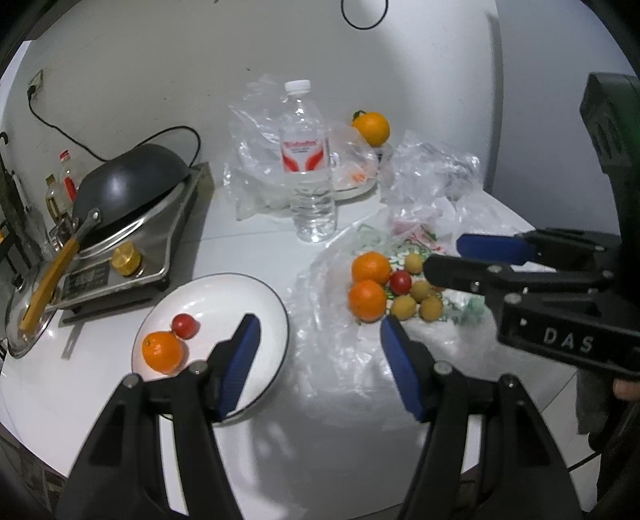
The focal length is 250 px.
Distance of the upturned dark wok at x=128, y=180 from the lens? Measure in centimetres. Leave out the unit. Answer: 32.1
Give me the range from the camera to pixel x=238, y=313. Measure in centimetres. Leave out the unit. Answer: 25.8
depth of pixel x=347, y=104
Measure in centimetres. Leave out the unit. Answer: 56.3
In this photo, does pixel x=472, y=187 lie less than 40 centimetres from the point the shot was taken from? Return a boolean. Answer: true
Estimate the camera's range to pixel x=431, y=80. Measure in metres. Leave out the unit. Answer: 0.539
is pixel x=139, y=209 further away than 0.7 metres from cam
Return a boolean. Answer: false
